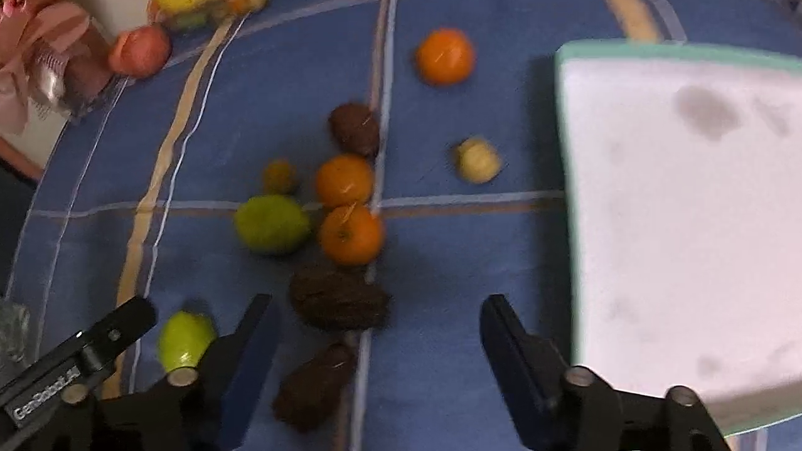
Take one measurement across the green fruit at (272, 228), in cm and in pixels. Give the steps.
Physical size ≈ 3.7 cm
Edge pixels: (272, 195), (272, 254)
Size in the image = 254 - 195 = 59 px
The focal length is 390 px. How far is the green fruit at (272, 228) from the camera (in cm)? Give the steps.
Depth = focal length × physical size / size in the image = 390 × 3.7 / 59 = 24.5 cm
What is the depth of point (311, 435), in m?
0.188
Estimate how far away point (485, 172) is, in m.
0.213
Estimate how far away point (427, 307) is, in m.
0.202
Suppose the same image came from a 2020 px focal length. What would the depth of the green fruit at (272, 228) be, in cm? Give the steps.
Depth = focal length × physical size / size in the image = 2020 × 3.7 / 59 = 126.7 cm
